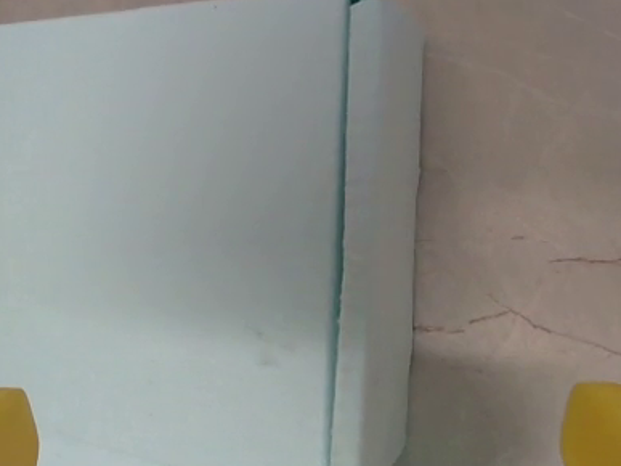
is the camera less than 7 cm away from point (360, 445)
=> Nope
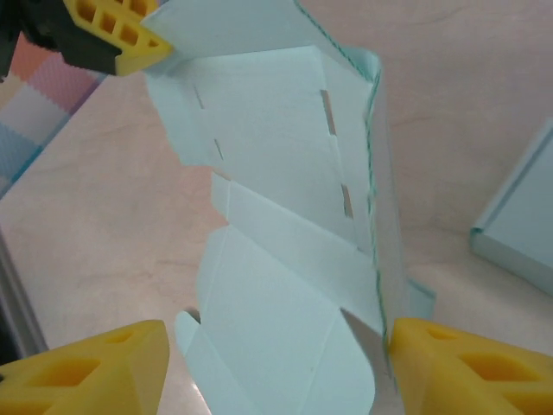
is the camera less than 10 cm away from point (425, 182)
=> Nope
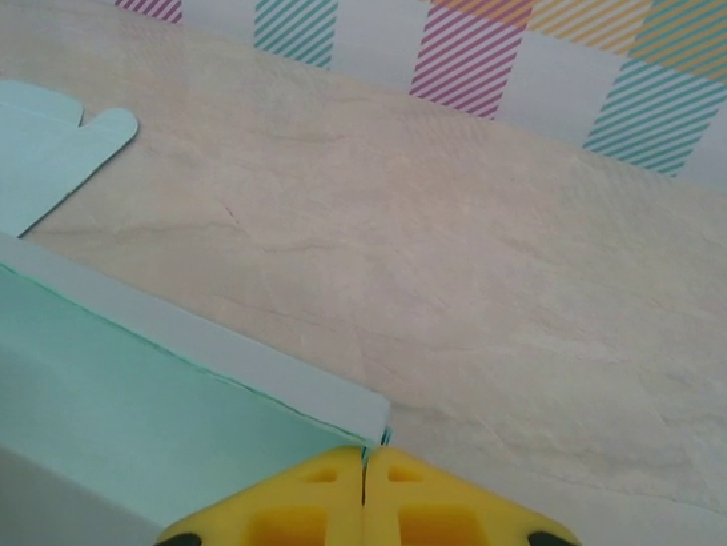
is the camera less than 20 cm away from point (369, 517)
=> Yep
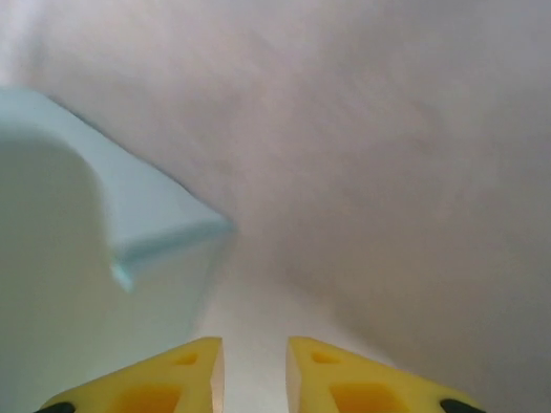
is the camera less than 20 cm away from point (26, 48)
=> Yep
